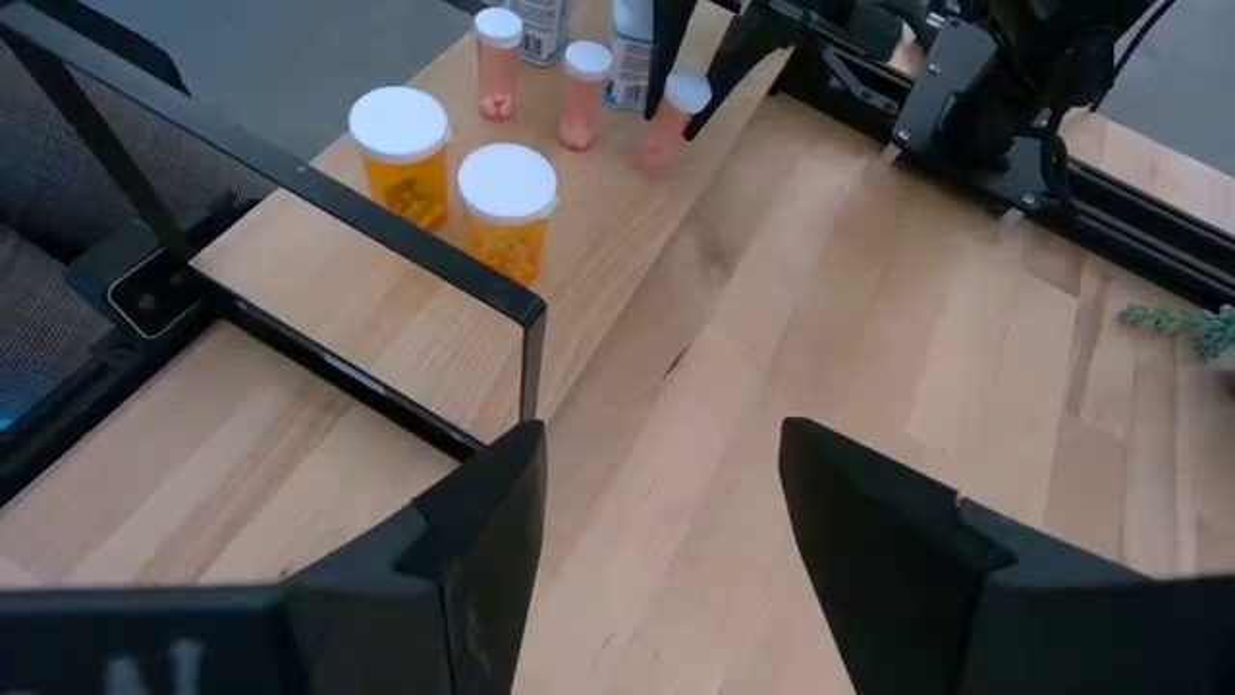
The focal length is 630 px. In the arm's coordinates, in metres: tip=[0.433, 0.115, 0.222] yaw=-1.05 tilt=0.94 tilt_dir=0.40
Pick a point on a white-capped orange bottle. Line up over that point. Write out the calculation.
White-capped orange bottle: pixel (589, 58)
Where the gripper would land: (561, 635)
Gap right in the picture ≈ -0.010 m, after correcting for the viewing angle (in raw pixels, the point is right of the landing spot)
Gap up in the picture ≈ 0.276 m
Picture right, in the arm's axes = (cos(yaw), sin(yaw)) = (cos(-1.05), sin(-1.05)) = (0.498, -0.867)
Picture up, in the arm's axes = (-sin(yaw), cos(yaw)) = (0.867, 0.498)
Move = gap right × picture right + gap up × picture up = -0.010 × (0.498, -0.867) + 0.276 × (0.867, 0.498) = (0.234, 0.146) m
Target = tip + move = (0.433, 0.115) + (0.234, 0.146) = (0.667, 0.261) m
Length of the move = √(0.234² + 0.146²) = 0.276 m
Lined up before moving (within 0.02 m)? 0.276 ≥ 0.02, so no
